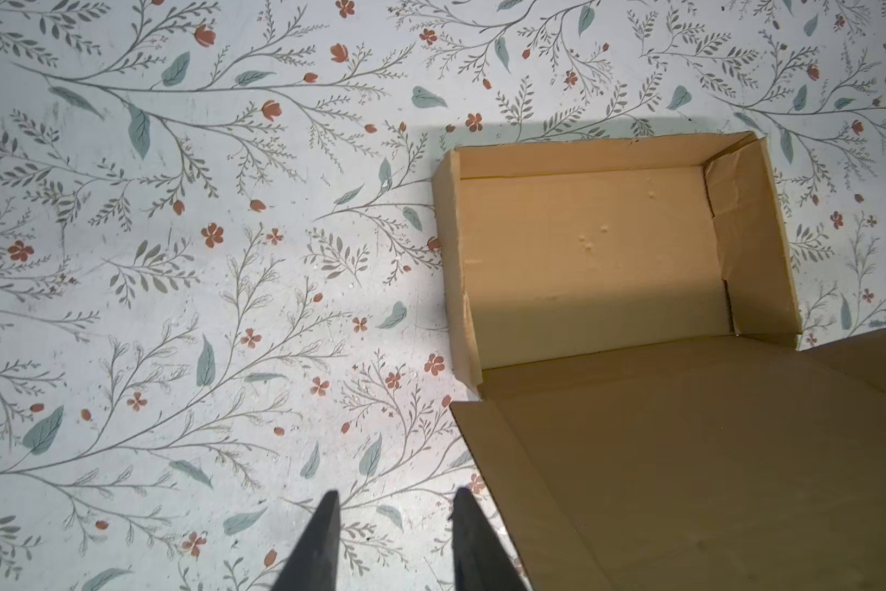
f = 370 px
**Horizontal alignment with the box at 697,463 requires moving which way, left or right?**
Right.

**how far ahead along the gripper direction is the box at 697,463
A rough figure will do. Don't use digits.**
Seventy-eight millimetres.

